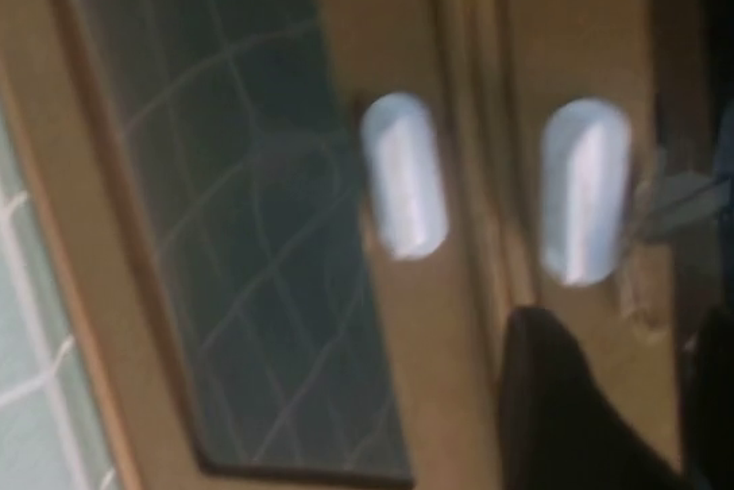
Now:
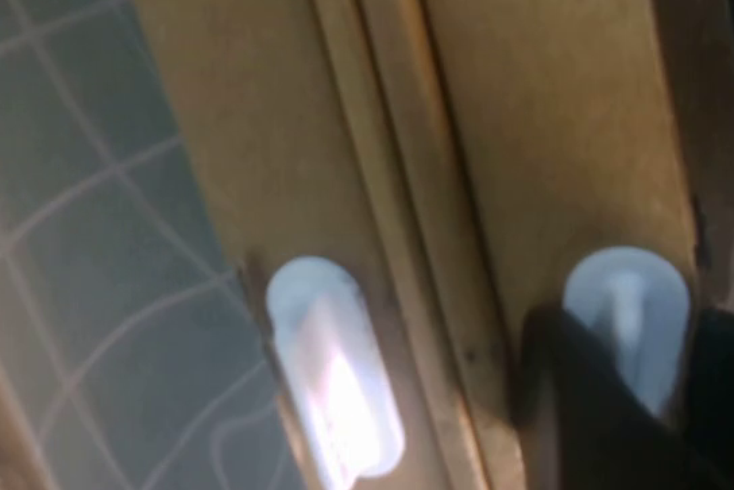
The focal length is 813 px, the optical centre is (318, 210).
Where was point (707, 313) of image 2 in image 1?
on the gripper
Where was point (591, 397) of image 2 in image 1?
on the gripper
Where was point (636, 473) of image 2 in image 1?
on the gripper
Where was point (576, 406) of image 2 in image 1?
on the gripper
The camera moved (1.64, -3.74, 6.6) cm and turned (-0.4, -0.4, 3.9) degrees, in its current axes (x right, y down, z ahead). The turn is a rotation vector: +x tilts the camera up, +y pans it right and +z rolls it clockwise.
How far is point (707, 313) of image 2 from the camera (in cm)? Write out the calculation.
Match in image 1: it moves with the camera, so can't triangulate
Depth ≈ 11.2 cm
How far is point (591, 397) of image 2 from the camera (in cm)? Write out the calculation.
Match in image 1: it moves with the camera, so can't triangulate
Depth ≈ 8.8 cm
